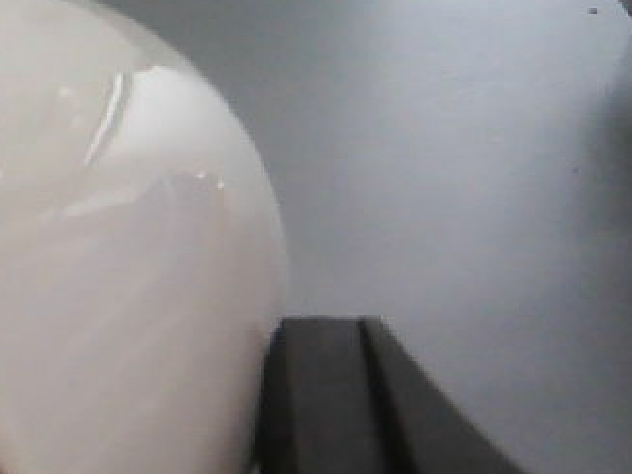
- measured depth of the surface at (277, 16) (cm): 168.4
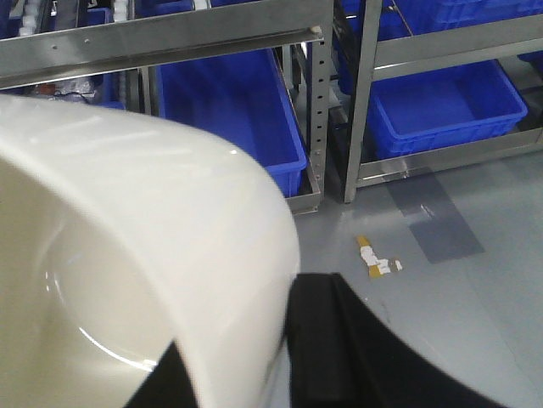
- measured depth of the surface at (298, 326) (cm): 8.7
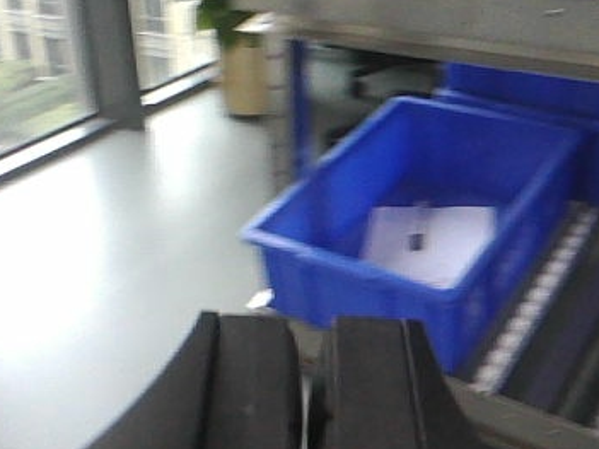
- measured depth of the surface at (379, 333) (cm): 10.9
